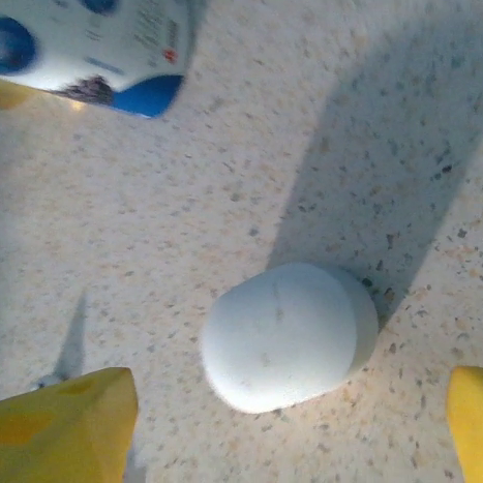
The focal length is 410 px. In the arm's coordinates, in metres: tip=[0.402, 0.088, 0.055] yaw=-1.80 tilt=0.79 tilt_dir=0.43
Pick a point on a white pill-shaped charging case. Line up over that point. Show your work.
White pill-shaped charging case: pixel (288, 335)
Where the gripper would land: (335, 372)
Gap right in the image ≈ -0.013 m
Gap up in the image ≈ 0.010 m
Image right, in the arm's axes = (cos(yaw), sin(yaw)) = (cos(-1.80), sin(-1.80)) = (-0.227, -0.974)
Image up, in the arm's axes = (-sin(yaw), cos(yaw)) = (0.974, -0.227)
Move = gap right * image right + gap up * image up = -0.013 * (-0.227, -0.974) + 0.010 * (0.974, -0.227) = (0.013, 0.010) m
Goal = tip + move = (0.402, 0.088) + (0.013, 0.010) = (0.415, 0.098) m
Distance to move = sqrt(0.013^2 + 0.010^2) = 0.016 m
Lined up before moving (within 0.02 m)? 0.016 < 0.02, so yes
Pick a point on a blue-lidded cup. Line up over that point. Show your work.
Blue-lidded cup: pixel (77, 38)
Where the gripper would land: (335, 372)
Gap right in the image ≈ -0.079 m
Gap up in the image ≈ 0.112 m
Image right, in the arm's axes = (cos(yaw), sin(yaw)) = (cos(-1.80), sin(-1.80)) = (-0.227, -0.974)
Image up, in the arm's axes = (-sin(yaw), cos(yaw)) = (0.974, -0.227)
Move = gap right * image right + gap up * image up = -0.079 * (-0.227, -0.974) + 0.112 * (0.974, -0.227) = (0.127, 0.052) m
Goal = tip + move = (0.402, 0.088) + (0.127, 0.052) = (0.529, 0.140) m
Distance to move = sqrt(0.127^2 + 0.052^2) = 0.137 m
Lined up before moving (within 0.02 m)? 0.137 >= 0.02, so no
